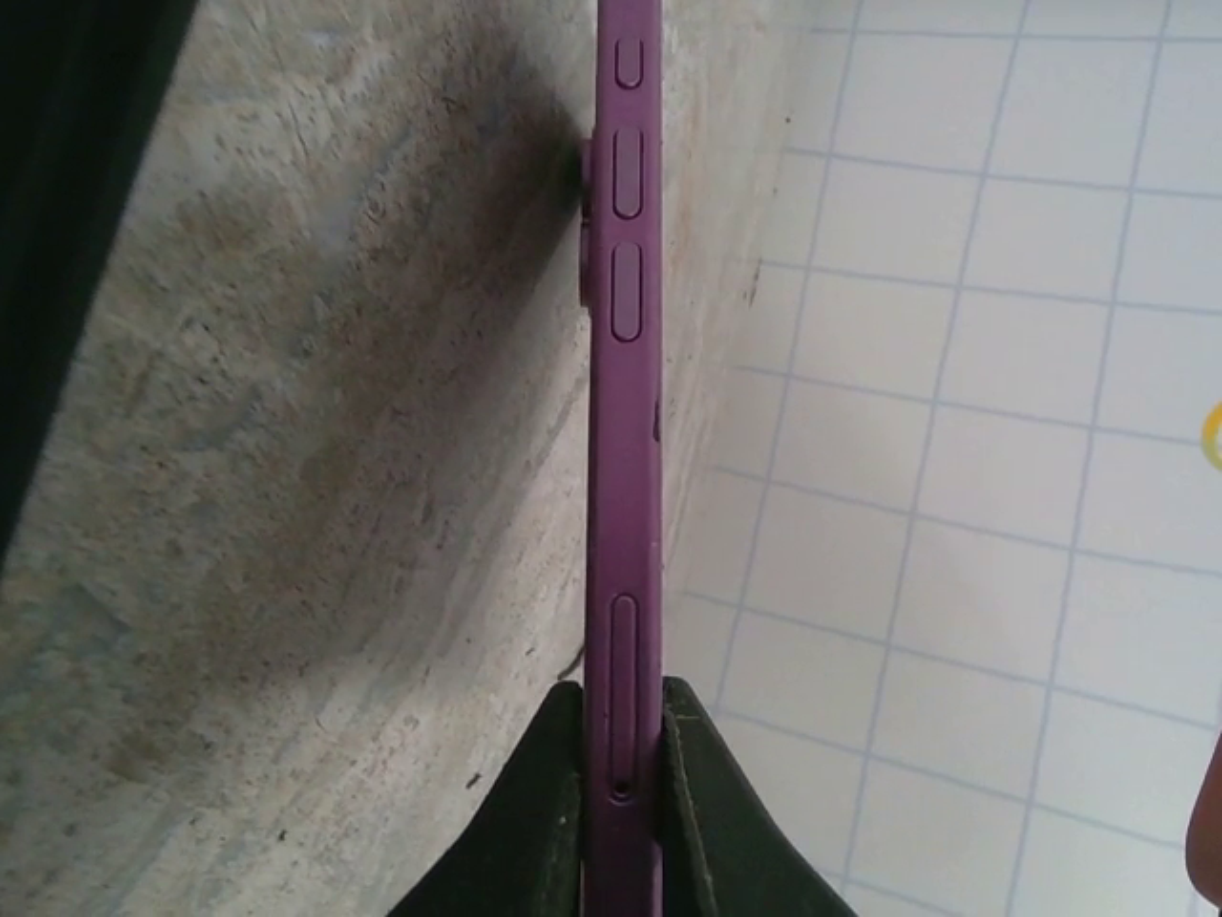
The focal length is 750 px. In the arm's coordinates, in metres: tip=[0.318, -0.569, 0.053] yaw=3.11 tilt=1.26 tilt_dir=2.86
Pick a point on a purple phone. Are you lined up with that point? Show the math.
Purple phone: at (623, 381)
Going straight down, the gripper lands at: (346, 637)
Gap right in the image ~ 0.016 m
Gap up in the image ~ 0.041 m
Image right, in the arm's axes = (cos(yaw), sin(yaw)) = (cos(3.11), sin(3.11)) = (-1.000, 0.032)
Image up, in the arm's axes = (-sin(yaw), cos(yaw)) = (-0.032, -1.000)
Move = gap right * image right + gap up * image up = 0.016 * (-1.000, 0.032) + 0.041 * (-0.032, -1.000) = (-0.017, -0.040) m
Target = tip + move = (0.318, -0.569) + (-0.017, -0.040) = (0.301, -0.609) m
Distance to move = sqrt((-0.017)**2 + (-0.040)**2) = 0.043 m
Lined up (within 0.02 m)? 0.043 >= 0.02, so no
